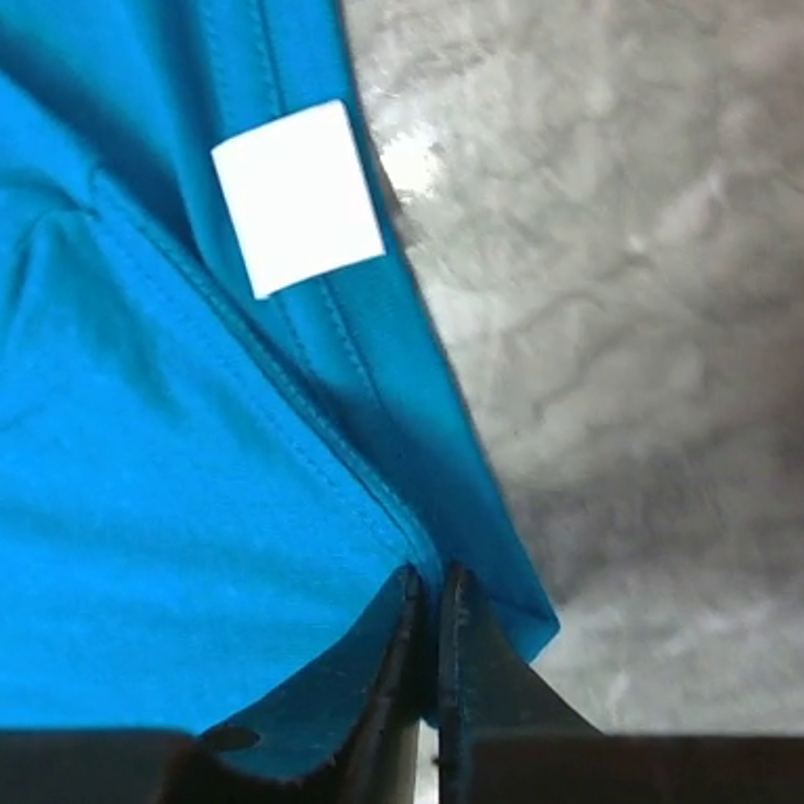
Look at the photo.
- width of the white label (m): 0.024
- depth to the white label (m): 0.135
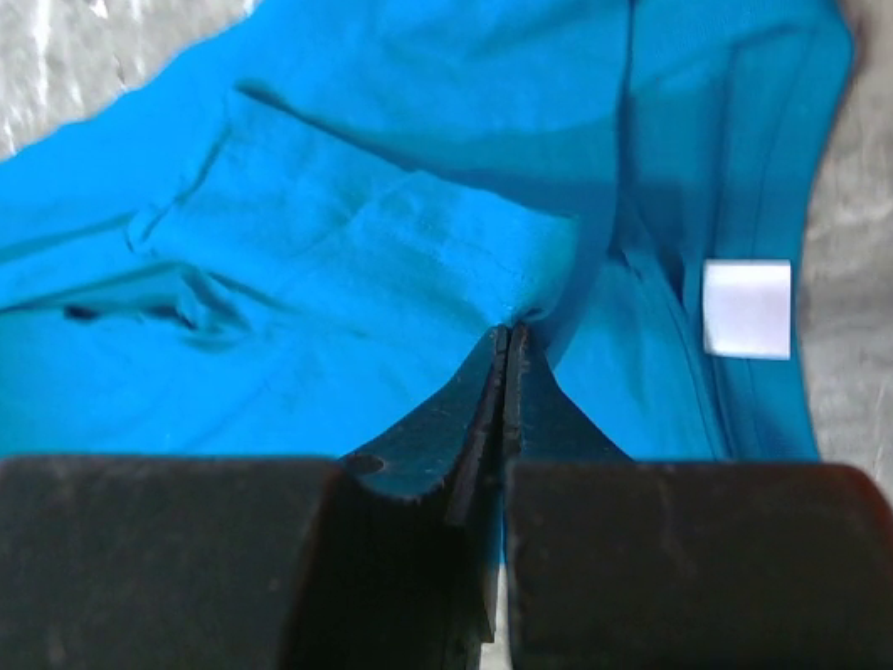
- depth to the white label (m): 0.180
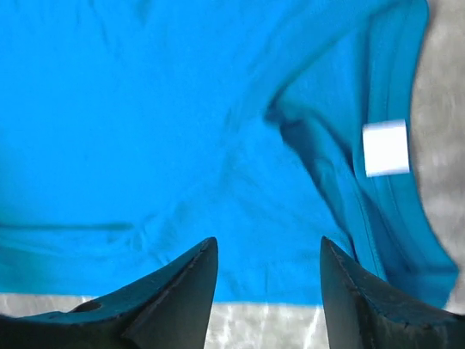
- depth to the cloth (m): 0.263
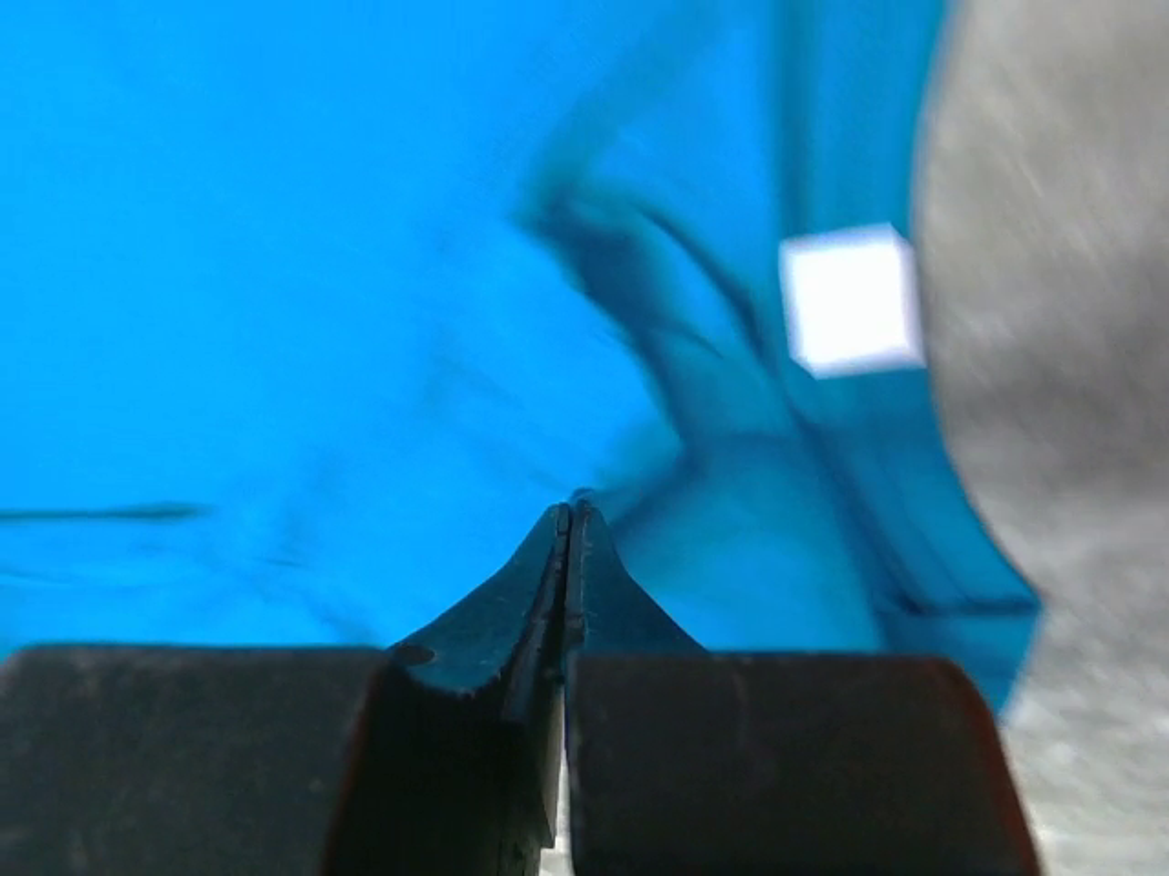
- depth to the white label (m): 0.152
